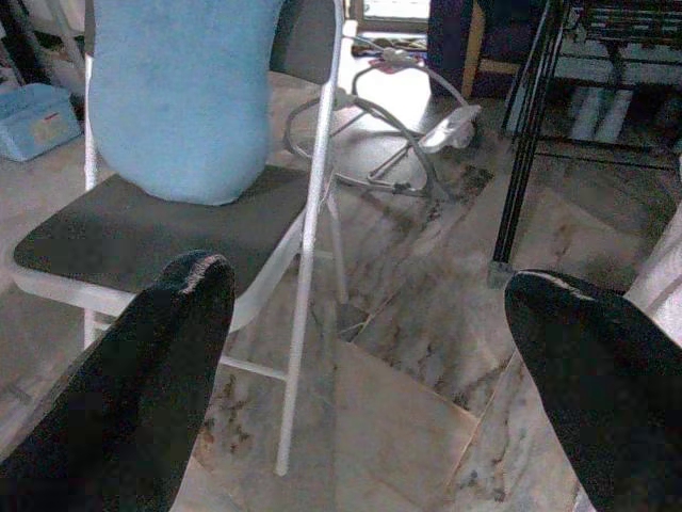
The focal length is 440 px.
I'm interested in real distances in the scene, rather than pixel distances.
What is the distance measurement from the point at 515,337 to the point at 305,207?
0.592 metres

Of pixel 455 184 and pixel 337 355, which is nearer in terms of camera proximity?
pixel 337 355

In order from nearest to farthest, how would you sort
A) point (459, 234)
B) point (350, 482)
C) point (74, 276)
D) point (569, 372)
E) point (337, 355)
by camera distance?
1. point (569, 372)
2. point (74, 276)
3. point (350, 482)
4. point (337, 355)
5. point (459, 234)

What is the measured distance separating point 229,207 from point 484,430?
0.624 metres

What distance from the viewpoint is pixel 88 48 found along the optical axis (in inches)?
25.28

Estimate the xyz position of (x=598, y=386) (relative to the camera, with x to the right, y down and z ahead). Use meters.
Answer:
(0.042, 0.021, 0.072)

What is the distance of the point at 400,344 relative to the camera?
0.970 metres

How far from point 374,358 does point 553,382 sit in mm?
879

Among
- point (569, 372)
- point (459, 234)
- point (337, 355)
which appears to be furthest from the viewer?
point (459, 234)

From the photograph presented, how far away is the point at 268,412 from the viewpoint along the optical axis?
2.805 feet

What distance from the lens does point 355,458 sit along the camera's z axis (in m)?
0.794

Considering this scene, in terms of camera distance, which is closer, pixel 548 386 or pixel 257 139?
pixel 548 386

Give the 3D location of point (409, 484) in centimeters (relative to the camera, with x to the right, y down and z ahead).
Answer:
(11.1, 40.1, 76.2)

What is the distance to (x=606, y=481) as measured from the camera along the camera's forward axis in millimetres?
71

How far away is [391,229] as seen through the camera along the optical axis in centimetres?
125.7

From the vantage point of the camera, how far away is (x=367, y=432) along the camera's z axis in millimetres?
827

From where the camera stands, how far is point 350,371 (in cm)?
92.1

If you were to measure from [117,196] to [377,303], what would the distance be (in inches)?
24.11

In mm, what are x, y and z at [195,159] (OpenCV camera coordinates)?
(-216, -139, 620)

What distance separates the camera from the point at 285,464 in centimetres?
76.1

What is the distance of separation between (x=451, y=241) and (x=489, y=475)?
2.042 ft

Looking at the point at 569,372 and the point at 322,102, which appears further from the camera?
the point at 322,102

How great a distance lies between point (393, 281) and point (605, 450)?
104.3 centimetres
